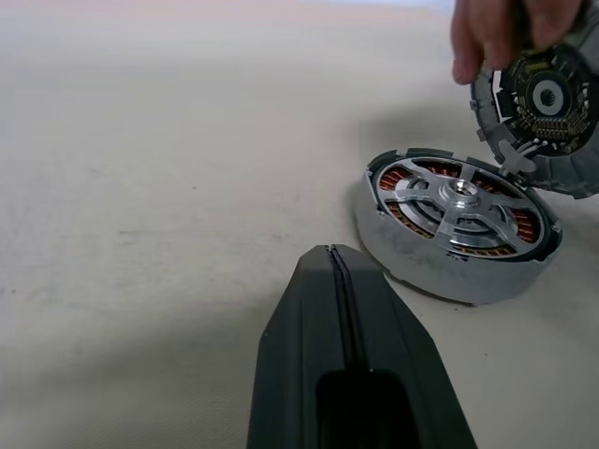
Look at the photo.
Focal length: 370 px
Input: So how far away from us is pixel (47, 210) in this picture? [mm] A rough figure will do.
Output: approximately 175 mm
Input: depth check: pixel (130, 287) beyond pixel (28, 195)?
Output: no
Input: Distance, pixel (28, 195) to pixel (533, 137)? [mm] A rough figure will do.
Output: approximately 249 mm
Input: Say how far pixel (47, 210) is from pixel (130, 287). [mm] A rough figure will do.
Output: approximately 69 mm
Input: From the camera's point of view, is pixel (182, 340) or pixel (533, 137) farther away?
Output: pixel (533, 137)
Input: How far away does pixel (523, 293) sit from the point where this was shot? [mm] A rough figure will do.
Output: approximately 174 mm
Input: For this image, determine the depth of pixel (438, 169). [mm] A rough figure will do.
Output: approximately 203 mm
